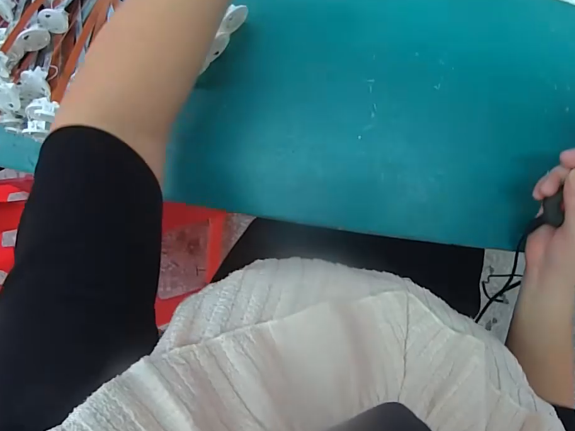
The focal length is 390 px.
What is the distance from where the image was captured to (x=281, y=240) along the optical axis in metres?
0.538

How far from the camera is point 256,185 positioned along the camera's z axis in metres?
0.391

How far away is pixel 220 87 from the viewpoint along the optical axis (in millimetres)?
393

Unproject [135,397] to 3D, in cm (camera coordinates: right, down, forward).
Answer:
(-6.4, 7.7, 14.1)

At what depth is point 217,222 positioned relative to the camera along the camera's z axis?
100.2 cm

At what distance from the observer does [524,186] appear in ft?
1.133

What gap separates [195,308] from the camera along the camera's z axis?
0.676 ft

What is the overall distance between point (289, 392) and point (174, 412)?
2.71 inches

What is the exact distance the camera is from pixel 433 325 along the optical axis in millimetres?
258

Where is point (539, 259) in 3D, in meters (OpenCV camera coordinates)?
(0.231, 0.046, 0.302)

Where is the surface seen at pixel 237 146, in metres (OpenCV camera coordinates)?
(-0.051, -0.070, 0.392)

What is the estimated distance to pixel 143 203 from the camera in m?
0.256

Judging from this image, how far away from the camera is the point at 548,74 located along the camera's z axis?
33.0cm
